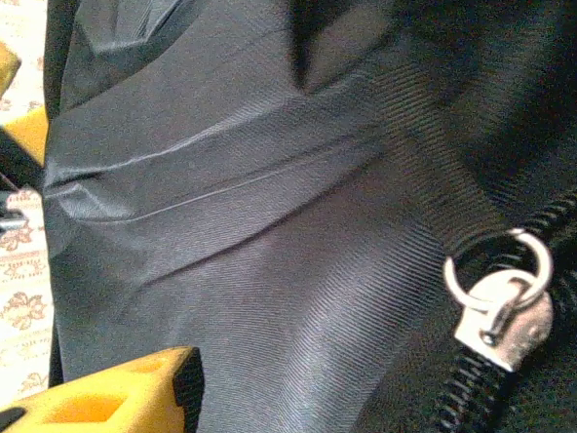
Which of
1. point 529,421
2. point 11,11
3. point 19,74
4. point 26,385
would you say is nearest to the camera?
point 529,421

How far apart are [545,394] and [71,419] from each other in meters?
0.085

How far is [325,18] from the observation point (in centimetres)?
13.7

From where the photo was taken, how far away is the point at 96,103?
0.759 ft

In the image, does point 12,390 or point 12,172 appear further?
point 12,390

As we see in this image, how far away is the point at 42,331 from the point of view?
2.243ft

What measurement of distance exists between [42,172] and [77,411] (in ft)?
0.762

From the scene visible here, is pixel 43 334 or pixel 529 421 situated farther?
pixel 43 334

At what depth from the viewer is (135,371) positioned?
0.253 ft

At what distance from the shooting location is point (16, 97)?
63.0 centimetres

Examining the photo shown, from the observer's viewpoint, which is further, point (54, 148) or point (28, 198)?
point (28, 198)

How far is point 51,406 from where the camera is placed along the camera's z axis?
6.6cm

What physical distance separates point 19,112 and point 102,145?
23.30 inches

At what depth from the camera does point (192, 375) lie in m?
0.093

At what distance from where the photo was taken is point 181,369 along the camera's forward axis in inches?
3.36

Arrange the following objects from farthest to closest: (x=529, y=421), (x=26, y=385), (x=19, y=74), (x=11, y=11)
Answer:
(x=26, y=385) > (x=19, y=74) > (x=11, y=11) > (x=529, y=421)

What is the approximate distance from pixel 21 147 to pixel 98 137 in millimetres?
66

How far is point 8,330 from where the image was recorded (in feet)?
2.149

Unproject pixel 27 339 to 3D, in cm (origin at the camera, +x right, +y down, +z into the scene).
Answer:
(-45.6, 21.5, 66.8)

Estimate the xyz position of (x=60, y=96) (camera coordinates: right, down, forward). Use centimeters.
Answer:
(-14.7, -7.8, 24.7)

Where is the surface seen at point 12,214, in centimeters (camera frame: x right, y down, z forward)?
(-17.1, -0.1, 23.6)

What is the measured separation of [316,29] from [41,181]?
217 millimetres
